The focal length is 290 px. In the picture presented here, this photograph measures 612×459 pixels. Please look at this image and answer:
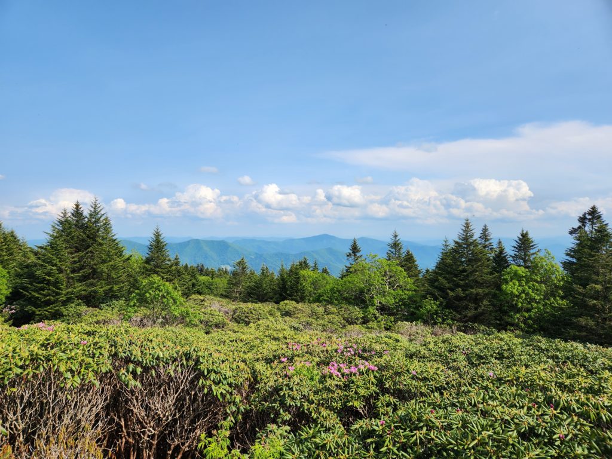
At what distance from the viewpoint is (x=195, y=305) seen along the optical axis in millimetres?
23422

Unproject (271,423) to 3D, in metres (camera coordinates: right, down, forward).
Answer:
(-0.73, 4.12, 6.07)

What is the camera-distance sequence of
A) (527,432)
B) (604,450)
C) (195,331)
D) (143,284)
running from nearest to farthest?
(604,450) < (527,432) < (195,331) < (143,284)

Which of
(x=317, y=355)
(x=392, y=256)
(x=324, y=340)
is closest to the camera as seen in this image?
(x=317, y=355)

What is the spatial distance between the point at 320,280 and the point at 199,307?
2492 centimetres

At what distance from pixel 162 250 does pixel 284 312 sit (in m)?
24.6

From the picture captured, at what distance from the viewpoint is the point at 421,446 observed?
364cm

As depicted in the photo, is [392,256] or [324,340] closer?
[324,340]

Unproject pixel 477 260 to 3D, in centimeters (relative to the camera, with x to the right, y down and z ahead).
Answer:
(1763, 316, 2931)

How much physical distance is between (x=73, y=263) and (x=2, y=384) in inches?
1240

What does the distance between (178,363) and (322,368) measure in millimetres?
3331

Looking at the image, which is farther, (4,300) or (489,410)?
(4,300)

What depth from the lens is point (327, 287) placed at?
115ft

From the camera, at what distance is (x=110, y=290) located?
31625 mm

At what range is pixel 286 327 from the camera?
1502 cm

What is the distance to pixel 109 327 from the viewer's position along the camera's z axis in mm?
7062

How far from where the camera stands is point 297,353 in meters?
8.17

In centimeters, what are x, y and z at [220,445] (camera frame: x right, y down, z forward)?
(-153, 386, 511)

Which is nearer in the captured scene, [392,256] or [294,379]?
[294,379]

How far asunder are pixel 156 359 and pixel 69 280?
2855 cm

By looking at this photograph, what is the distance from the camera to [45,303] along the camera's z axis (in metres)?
24.2

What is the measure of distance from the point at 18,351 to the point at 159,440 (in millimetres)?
3415

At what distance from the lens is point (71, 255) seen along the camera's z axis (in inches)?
1129
